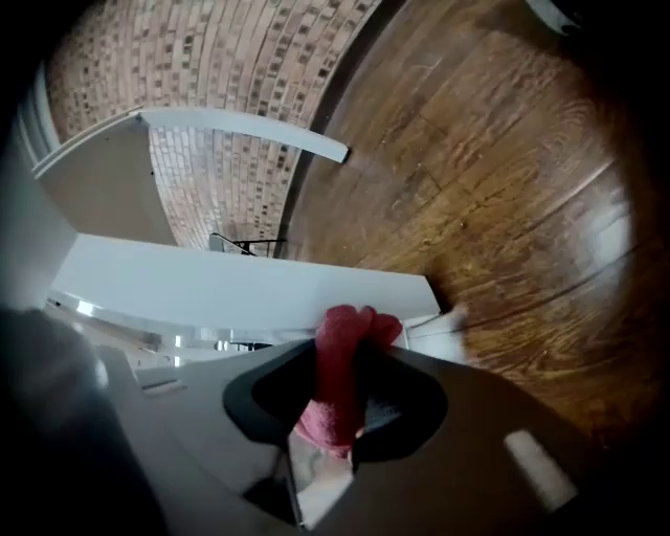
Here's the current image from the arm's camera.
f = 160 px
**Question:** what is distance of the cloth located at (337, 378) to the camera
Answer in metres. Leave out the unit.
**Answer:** 0.084

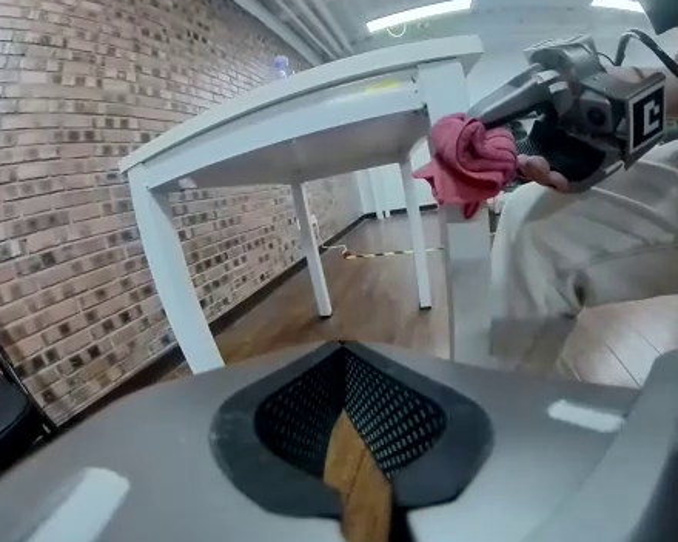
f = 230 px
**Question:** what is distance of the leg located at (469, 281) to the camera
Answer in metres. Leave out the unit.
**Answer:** 0.268

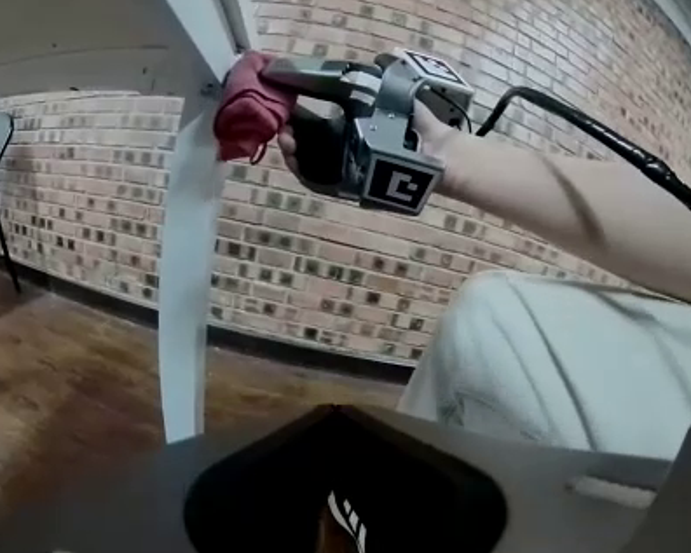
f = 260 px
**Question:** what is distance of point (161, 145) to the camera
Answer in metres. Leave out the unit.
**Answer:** 0.711

